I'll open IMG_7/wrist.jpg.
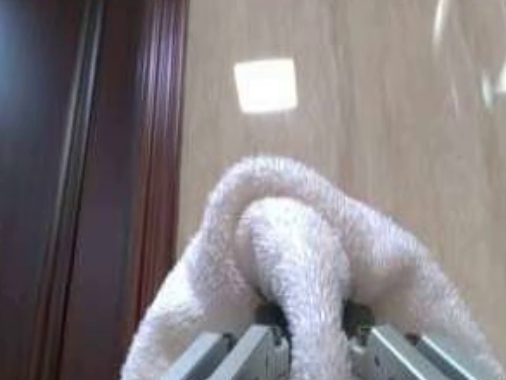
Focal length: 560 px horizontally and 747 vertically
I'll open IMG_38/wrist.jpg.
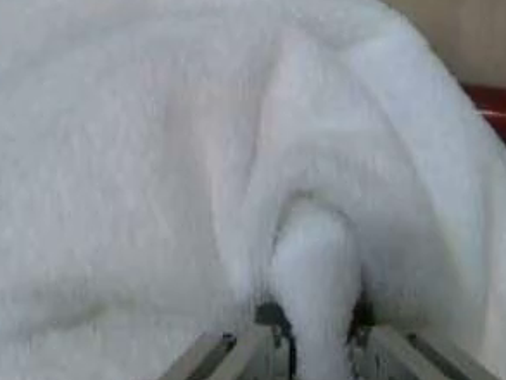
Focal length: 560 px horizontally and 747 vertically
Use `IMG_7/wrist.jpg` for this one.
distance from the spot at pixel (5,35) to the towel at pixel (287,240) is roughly 96 centimetres
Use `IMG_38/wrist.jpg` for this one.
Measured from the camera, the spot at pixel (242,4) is 20 centimetres away.
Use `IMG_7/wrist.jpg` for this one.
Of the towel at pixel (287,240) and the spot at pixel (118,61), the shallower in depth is the towel at pixel (287,240).
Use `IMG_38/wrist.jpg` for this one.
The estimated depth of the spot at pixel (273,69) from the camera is 20 centimetres.
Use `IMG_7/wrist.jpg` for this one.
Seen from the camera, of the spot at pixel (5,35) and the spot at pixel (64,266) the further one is the spot at pixel (5,35).
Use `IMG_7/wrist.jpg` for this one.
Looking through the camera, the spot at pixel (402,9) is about 81 centimetres away.
